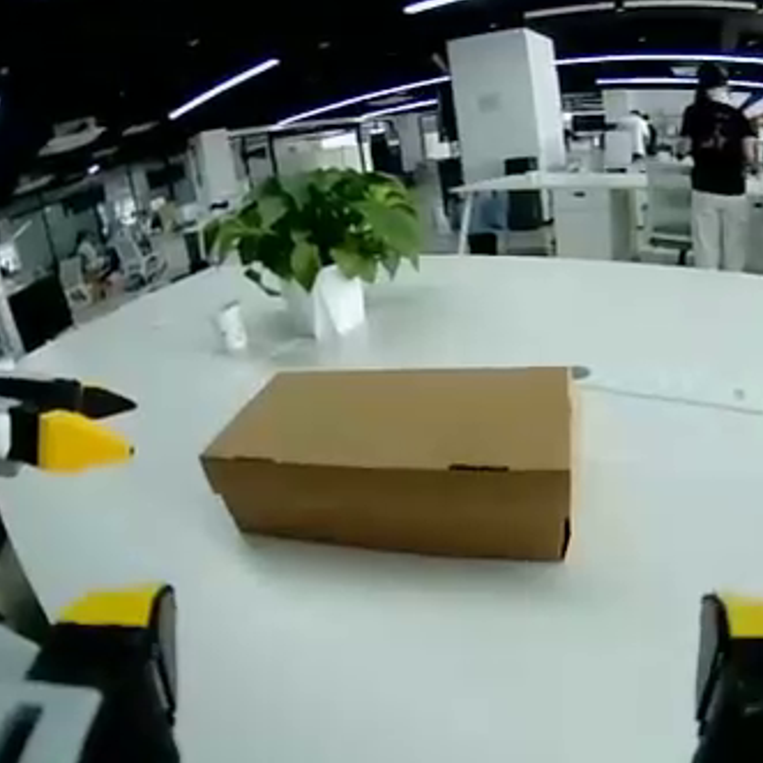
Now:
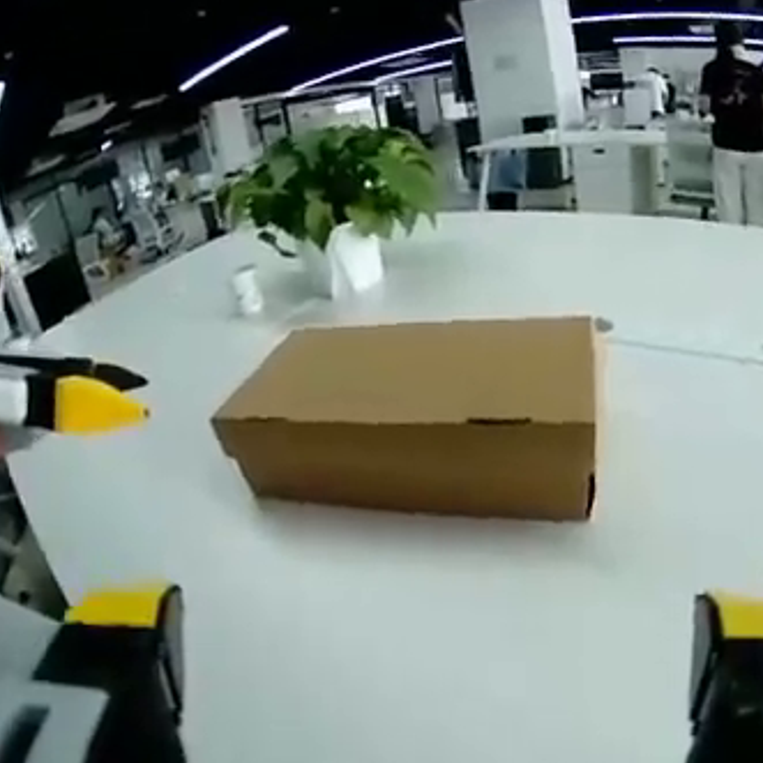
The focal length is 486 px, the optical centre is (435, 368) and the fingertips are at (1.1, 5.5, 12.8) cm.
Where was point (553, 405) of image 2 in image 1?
[531, 453]
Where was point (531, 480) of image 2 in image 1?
[510, 523]
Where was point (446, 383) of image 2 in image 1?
[427, 429]
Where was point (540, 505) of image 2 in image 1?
[519, 547]
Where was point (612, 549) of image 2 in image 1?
[592, 588]
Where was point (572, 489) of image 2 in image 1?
[550, 532]
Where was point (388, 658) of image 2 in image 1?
[375, 689]
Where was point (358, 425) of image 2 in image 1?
[343, 468]
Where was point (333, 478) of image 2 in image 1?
[318, 517]
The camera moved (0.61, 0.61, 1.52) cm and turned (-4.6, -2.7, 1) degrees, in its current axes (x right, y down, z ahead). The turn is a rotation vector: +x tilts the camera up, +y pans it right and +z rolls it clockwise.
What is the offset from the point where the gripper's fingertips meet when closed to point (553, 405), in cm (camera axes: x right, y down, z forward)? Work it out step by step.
Same point in image 1: (531, 453)
Lens distortion: small
Without the rotation = (531, 453) rotated by (4.6, 2.7, -1) degrees = (555, 412)
Disparity in y = 412 - 405 = 7 px, too small to triangulate
Depth by eye ~ 30.1 cm
Right of the camera ~ 7.5 cm
Down from the camera ~ 2.4 cm
From the fingertips = (right, down, depth) - fingertips = (7.5, 2.4, 30.1) - (1.1, 5.5, 12.8) = (6.4, -3.1, 17.3) cm
If I closed now, would that point be between the fingertips? no
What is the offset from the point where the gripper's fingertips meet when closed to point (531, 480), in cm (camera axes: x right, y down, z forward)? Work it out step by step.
Same point in image 1: (510, 523)
Lens distortion: small
Without the rotation = (510, 523) rotated by (4.6, 2.7, -1) degrees = (534, 481)
Disparity in x = 534 - 531 = 3 px, too small to triangulate
Depth by eye ~ 31.8 cm
Right of the camera ~ 6.5 cm
Down from the camera ~ 7.6 cm
From the fingertips = (right, down, depth) - fingertips = (6.5, 7.6, 31.8) - (1.1, 5.5, 12.8) = (5.4, 2.1, 19.0) cm
If I closed now, would that point be between the fingertips? no
